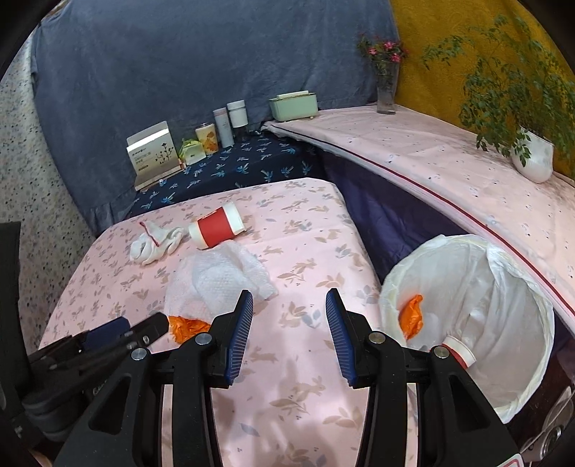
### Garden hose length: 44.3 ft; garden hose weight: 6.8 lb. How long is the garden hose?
44.3 ft

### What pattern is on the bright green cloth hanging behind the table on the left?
The cloth hanging there is plain dark blue-grey, not bright green.

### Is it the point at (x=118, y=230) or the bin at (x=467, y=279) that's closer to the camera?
the bin at (x=467, y=279)

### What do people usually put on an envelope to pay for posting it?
A postage stamp

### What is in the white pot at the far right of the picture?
Plant

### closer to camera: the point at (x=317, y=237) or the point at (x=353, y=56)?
the point at (x=317, y=237)

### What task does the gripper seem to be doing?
Clearing items off the table

